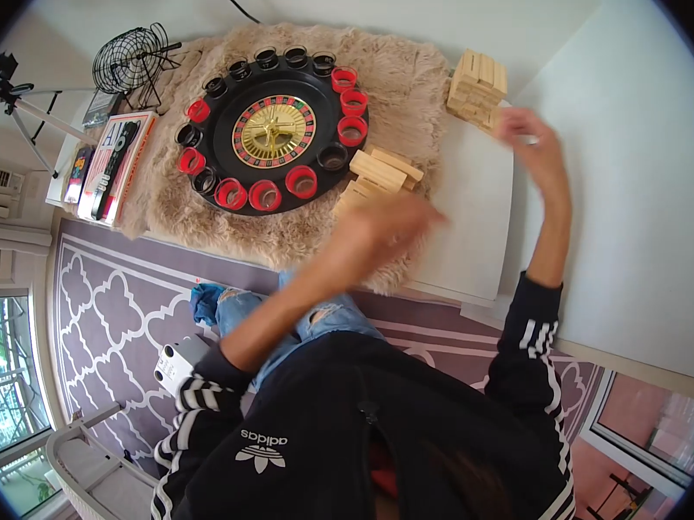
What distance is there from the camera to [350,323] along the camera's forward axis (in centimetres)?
55.1

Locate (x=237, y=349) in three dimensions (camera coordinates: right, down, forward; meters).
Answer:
(-0.116, 0.095, 0.254)

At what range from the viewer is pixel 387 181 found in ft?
1.025

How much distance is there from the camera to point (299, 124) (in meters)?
0.370

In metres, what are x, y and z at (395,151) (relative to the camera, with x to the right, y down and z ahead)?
(0.071, -0.161, 0.367)

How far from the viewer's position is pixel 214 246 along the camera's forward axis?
1.170 ft

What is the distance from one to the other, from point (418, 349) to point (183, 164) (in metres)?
0.753

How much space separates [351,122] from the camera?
32.1 centimetres

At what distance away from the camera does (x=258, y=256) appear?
35.5 cm

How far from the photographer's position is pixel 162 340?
75.8 cm

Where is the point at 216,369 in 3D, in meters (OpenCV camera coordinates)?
(-0.148, 0.124, 0.259)

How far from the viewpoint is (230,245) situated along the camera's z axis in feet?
1.146

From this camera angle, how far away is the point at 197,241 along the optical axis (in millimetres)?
348
